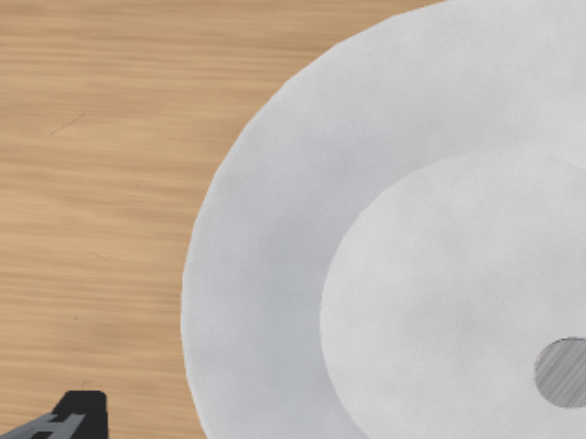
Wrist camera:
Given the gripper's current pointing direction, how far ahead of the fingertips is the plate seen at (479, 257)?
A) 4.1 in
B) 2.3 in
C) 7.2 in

A

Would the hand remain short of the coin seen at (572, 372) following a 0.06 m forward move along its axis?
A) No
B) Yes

B

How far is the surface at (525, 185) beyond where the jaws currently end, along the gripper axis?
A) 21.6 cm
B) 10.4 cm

B

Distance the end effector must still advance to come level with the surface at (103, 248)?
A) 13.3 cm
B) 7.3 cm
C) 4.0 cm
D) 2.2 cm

A

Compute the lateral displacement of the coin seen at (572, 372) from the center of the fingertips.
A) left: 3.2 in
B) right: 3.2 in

B

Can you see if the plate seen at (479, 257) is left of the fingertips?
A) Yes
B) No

B

